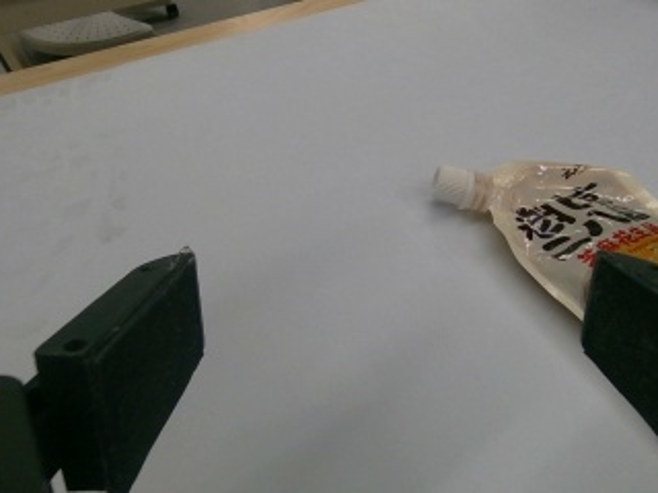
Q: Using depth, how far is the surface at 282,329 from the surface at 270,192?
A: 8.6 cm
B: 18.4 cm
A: A
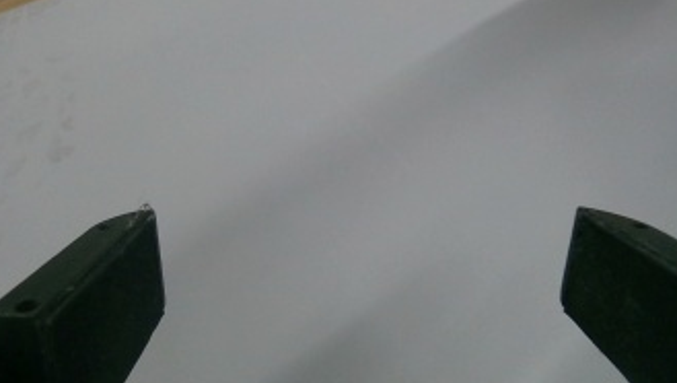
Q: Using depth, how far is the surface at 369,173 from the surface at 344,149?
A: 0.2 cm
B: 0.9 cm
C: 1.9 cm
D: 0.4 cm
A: C
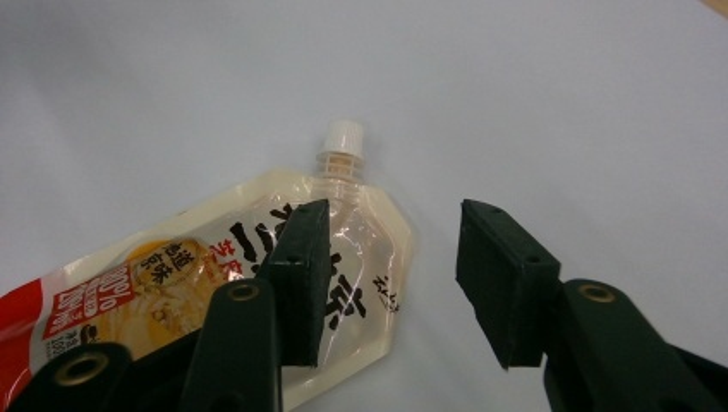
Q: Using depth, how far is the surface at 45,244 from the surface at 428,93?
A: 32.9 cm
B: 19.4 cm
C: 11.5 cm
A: B
